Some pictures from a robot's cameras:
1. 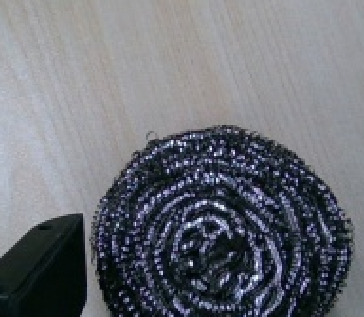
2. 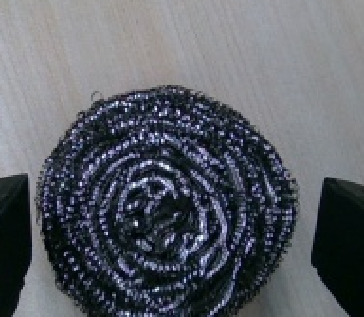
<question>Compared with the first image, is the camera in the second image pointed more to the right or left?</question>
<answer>Right</answer>
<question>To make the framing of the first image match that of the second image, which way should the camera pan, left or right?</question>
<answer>Right</answer>
